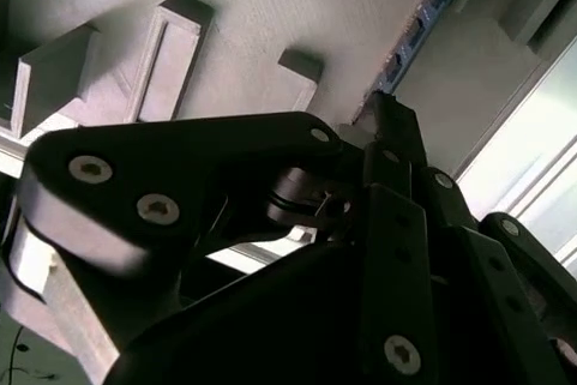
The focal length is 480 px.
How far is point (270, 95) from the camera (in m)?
0.188
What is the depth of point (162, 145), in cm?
8.7
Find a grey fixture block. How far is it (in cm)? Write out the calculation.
Pixel: (181, 19)
Endpoints: (143, 54), (190, 70)
Apparent size = √((190 − 143)² + (70 − 54)²) = 50 px
True size ≈ 1.8 cm
Distance from the camera = focal length × true size ÷ apparent size = 480 × 1.8 ÷ 50 = 17.3 cm
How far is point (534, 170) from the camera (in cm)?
21.9
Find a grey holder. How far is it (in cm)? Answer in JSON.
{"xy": [11, 103], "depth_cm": 17.5}
